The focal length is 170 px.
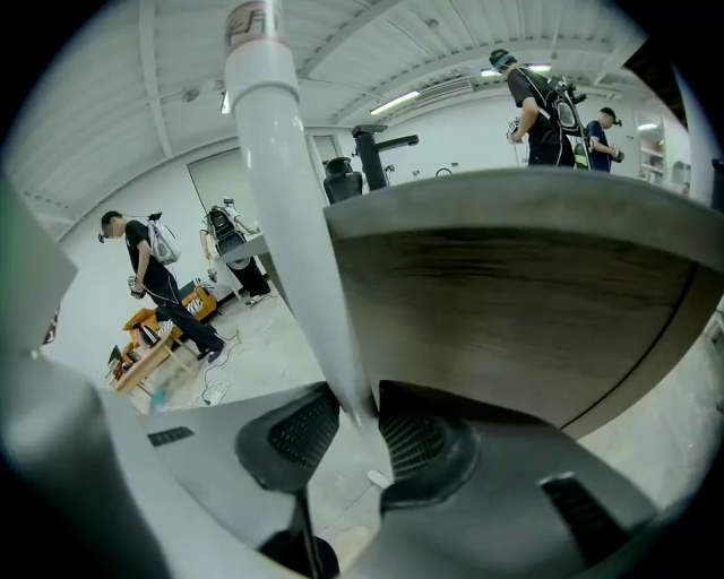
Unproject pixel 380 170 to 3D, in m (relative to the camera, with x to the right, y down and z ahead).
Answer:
(0.047, -0.313, 0.365)

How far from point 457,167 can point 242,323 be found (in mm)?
5169

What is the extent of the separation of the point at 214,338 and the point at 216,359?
22.7 centimetres

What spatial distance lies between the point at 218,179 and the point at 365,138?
11.459 feet

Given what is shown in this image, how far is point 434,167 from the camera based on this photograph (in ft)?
11.506

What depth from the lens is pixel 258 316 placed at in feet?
5.738

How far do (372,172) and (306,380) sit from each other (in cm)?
102.0

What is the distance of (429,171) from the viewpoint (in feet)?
11.957

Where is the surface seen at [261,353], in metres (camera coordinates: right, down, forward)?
(-0.787, 0.448, 1.208)

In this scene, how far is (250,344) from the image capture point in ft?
4.414

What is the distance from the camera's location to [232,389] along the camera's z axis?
95.1 centimetres

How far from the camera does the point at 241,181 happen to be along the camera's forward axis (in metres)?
2.414

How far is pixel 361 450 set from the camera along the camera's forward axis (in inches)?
22.25

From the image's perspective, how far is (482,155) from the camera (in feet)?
8.759

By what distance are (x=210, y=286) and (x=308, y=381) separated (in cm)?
261.7

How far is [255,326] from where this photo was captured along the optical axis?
5.234 ft

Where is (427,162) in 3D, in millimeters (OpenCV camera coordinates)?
(1659, -3413, 3529)

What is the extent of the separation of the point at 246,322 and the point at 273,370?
993mm
